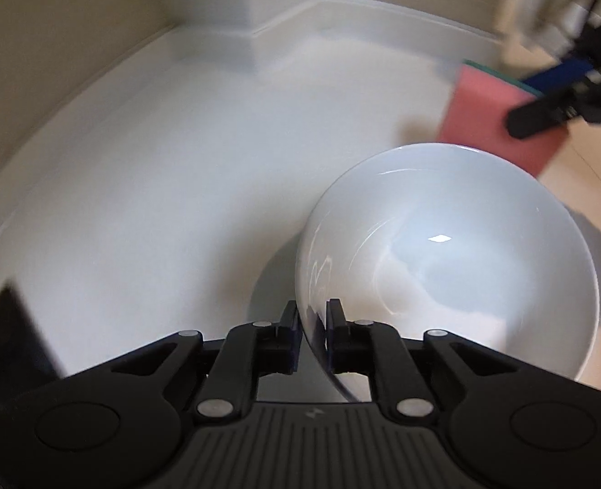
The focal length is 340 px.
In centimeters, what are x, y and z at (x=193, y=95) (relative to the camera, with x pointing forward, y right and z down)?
(35.4, -12.6, -17.0)

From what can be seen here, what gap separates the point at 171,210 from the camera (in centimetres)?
27.1

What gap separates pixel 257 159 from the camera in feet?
0.947

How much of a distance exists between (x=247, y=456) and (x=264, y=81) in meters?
0.374

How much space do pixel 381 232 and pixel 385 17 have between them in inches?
12.16

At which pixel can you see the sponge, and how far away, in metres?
(499, 119), 0.150 metres

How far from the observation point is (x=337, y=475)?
0.046 meters

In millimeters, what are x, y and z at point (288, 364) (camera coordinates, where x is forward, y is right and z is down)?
(98, -4, 36)

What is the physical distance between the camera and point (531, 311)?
0.526 ft

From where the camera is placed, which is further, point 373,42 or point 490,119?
point 373,42

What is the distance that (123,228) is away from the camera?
0.266 metres

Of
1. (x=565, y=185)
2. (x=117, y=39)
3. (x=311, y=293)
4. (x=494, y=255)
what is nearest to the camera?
(x=311, y=293)

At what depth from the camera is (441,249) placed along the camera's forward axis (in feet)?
0.624

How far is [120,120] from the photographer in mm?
351

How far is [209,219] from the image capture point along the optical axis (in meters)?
0.261

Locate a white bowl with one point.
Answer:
(449, 260)

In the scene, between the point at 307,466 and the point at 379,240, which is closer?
the point at 307,466

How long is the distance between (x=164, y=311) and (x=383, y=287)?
15.0 cm

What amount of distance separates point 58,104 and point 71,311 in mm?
237
